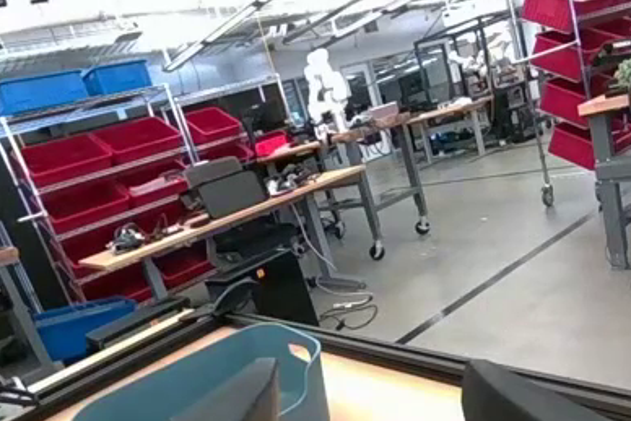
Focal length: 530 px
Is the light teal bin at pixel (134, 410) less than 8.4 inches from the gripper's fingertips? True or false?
false

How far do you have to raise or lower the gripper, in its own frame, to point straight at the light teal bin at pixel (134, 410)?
down: 7.9 inches

